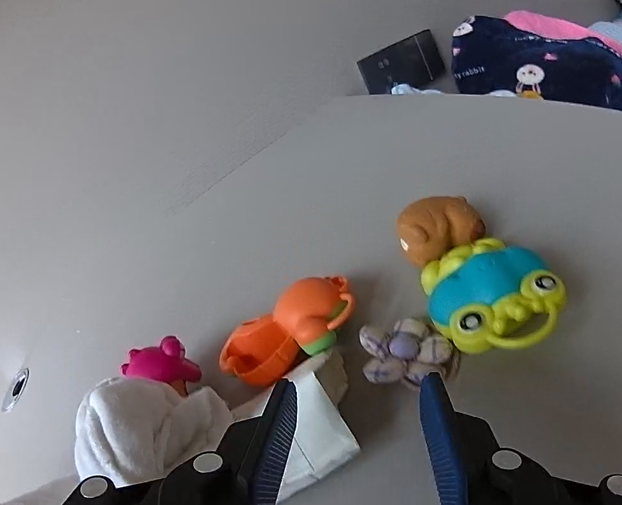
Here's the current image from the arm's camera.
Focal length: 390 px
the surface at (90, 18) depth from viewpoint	329mm
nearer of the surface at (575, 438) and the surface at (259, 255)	the surface at (575, 438)
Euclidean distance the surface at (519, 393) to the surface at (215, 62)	462mm
